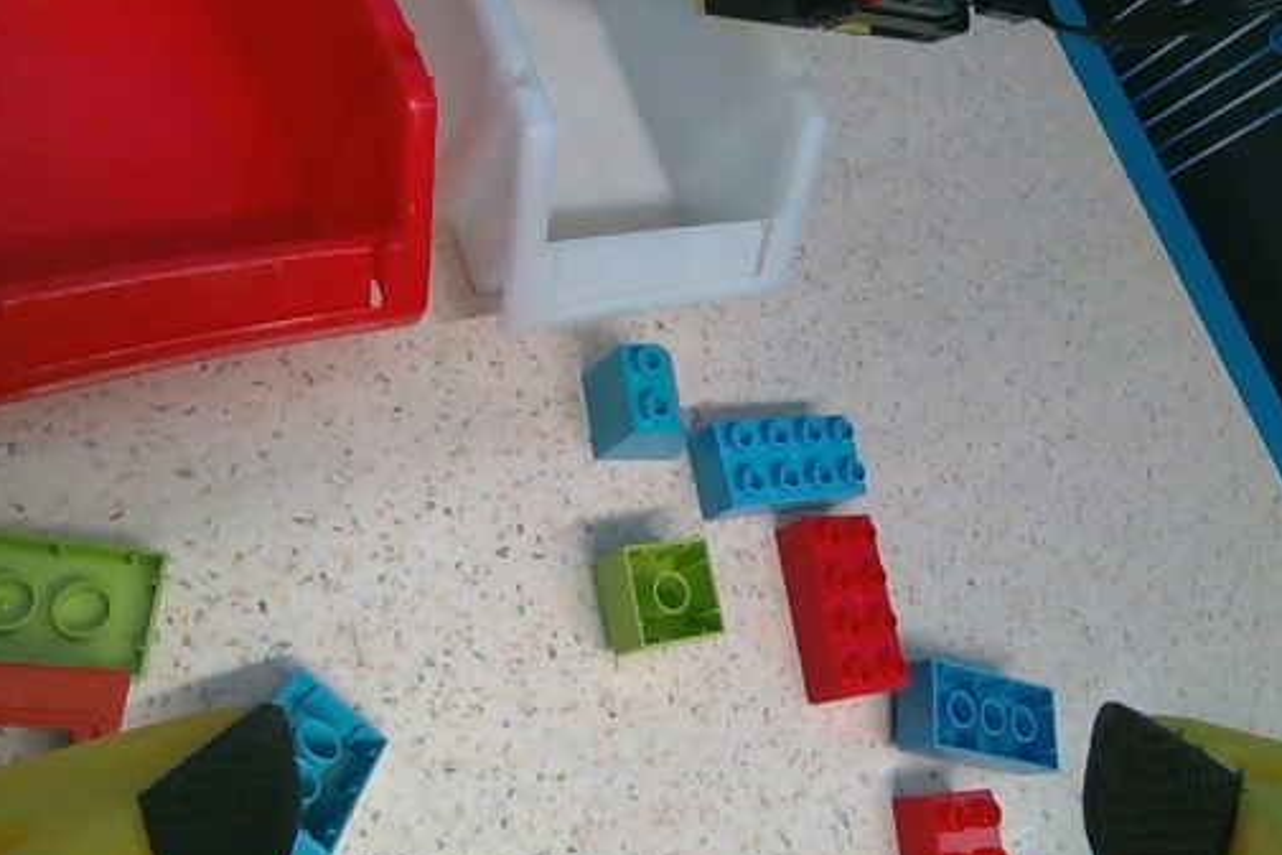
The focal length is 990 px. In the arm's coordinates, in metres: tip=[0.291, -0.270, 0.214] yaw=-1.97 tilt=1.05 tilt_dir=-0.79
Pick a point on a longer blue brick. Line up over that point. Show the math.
Longer blue brick: pixel (779, 464)
Spot straight below the gripper: (256, 836)
Error right in the image ≈ 0.150 m
Error up in the image ≈ 0.127 m
Image right, in the arm's axes = (cos(yaw), sin(yaw)) = (cos(-1.97), sin(-1.97)) = (-0.389, -0.921)
Image up, in the arm's axes = (-sin(yaw), cos(yaw)) = (0.921, -0.389)
Move = error right × image right + error up × image up = 0.150 × (-0.389, -0.921) + 0.127 × (0.921, -0.389) = (0.059, -0.188) m
Goal = tip + move = (0.291, -0.270) + (0.059, -0.188) = (0.350, -0.458) m
Length of the move = √(0.059² + (-0.188)²) = 0.197 m
Lined up to begin with (within 0.02 m)? 0.197 ≥ 0.02, so no
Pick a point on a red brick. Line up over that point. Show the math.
Red brick: pixel (845, 606)
Spot straight below the gripper: (256, 836)
Error right in the image ≈ 0.178 m
Error up in the image ≈ 0.079 m
Image right, in the arm's axes = (cos(yaw), sin(yaw)) = (cos(-1.97), sin(-1.97)) = (-0.389, -0.921)
Image up, in the arm's axes = (-sin(yaw), cos(yaw)) = (0.921, -0.389)
Move = error right × image right + error up × image up = 0.178 × (-0.389, -0.921) + 0.079 × (0.921, -0.389) = (0.004, -0.195) m
Goal = tip + move = (0.291, -0.270) + (0.004, -0.195) = (0.295, -0.465) m
Length of the move = √(0.004² + (-0.195)²) = 0.195 m
Lined up to begin with (within 0.02 m)? 0.195 ≥ 0.02, so no
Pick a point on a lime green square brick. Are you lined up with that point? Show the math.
Lime green square brick: pixel (667, 594)
Spot straight below the gripper: (256, 836)
Error right in the image ≈ 0.108 m
Error up in the image ≈ 0.075 m
Image right, in the arm's axes = (cos(yaw), sin(yaw)) = (cos(-1.97), sin(-1.97)) = (-0.389, -0.921)
Image up, in the arm's axes = (-sin(yaw), cos(yaw)) = (0.921, -0.389)
Move = error right × image right + error up × image up = 0.108 × (-0.389, -0.921) + 0.075 × (0.921, -0.389) = (0.027, -0.129) m
Goal = tip + move = (0.291, -0.270) + (0.027, -0.129) = (0.318, -0.399) m
Length of the move = √(0.027² + (-0.129)²) = 0.132 m
Lined up (within 0.02 m)? 0.132 ≥ 0.02, so no
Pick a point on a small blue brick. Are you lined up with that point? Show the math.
Small blue brick: pixel (634, 400)
Spot straight below the gripper: (256, 836)
Error right in the image ≈ 0.086 m
Error up in the image ≈ 0.132 m
Image right, in the arm's axes = (cos(yaw), sin(yaw)) = (cos(-1.97), sin(-1.97)) = (-0.389, -0.921)
Image up, in the arm's axes = (-sin(yaw), cos(yaw)) = (0.921, -0.389)
Move = error right × image right + error up × image up = 0.086 × (-0.389, -0.921) + 0.132 × (0.921, -0.389) = (0.088, -0.131) m
Goal = tip + move = (0.291, -0.270) + (0.088, -0.131) = (0.379, -0.401) m
Length of the move = √(0.088² + (-0.131)²) = 0.158 m
Lined up (within 0.02 m)? 0.158 ≥ 0.02, so no
